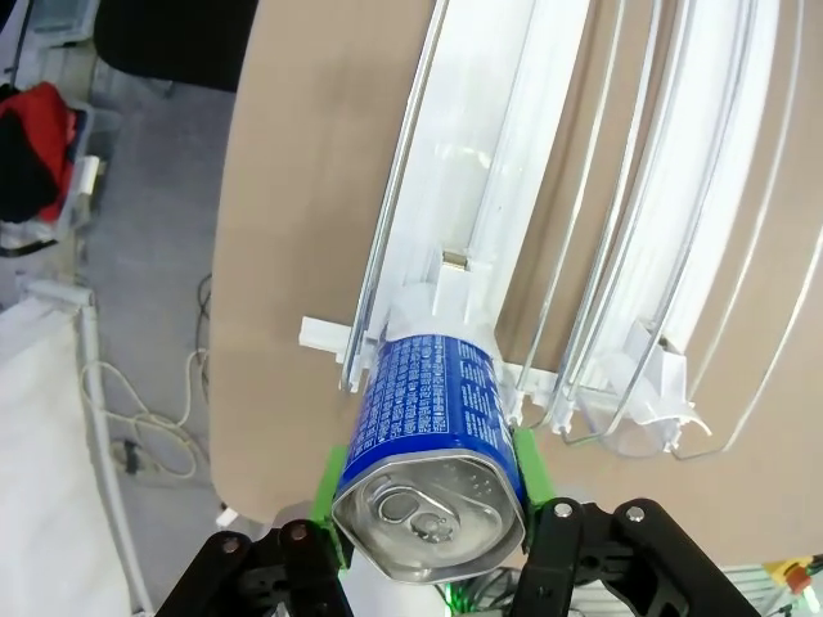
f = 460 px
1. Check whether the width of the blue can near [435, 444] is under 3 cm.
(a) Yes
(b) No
b
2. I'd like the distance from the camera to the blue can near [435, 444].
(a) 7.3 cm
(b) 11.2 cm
b
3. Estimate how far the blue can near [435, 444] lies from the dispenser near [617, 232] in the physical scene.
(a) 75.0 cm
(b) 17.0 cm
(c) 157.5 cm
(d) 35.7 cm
b
